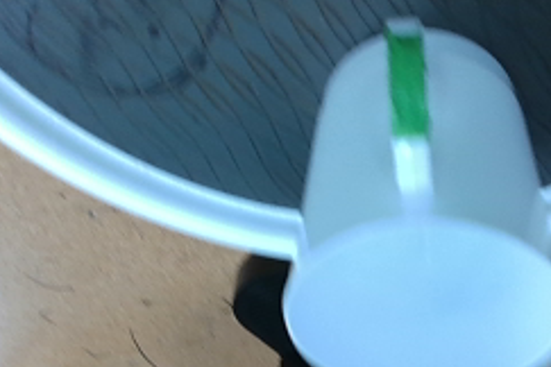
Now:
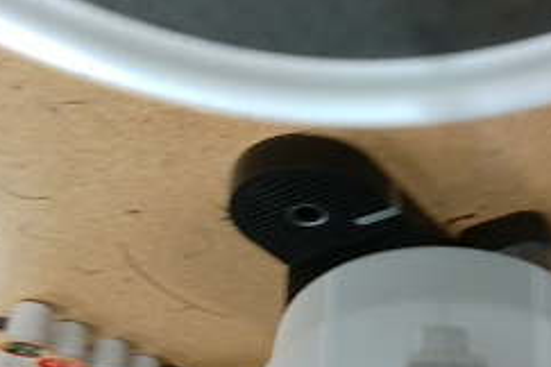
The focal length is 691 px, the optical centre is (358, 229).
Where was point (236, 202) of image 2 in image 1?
[241, 297]
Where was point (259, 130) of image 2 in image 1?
hidden
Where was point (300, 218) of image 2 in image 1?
hidden
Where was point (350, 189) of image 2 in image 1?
hidden
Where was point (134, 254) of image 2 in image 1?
[141, 340]
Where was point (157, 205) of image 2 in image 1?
[168, 296]
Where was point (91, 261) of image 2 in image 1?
[101, 345]
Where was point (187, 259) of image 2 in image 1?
[188, 345]
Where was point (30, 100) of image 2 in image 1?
[71, 207]
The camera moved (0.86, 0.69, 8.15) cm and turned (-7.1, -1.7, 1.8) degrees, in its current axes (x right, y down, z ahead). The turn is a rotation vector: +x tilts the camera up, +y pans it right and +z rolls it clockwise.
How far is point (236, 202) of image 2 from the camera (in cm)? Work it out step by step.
Match in image 1: (241, 297)
Lens distortion: small
With the camera's turn undone = (241, 297) rotated by (7.1, 1.7, -1.8) degrees = (263, 214)
Disparity in x = 263 - 236 = 27 px
Pixels from centre = 263 - 358 = -95 px
Depth = (focal length * move right - pixels from centre * move ahead) / disparity = (691 * 0.86 - (-95) * 8.15) / 27 = (594.26 - (-774.25)) / 27 = 1368.51 / 27 = 50.7 cm
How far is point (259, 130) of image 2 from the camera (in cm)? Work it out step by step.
Match in image 1: hidden, so can't triangulate
Depth by eye: about 47.9 cm
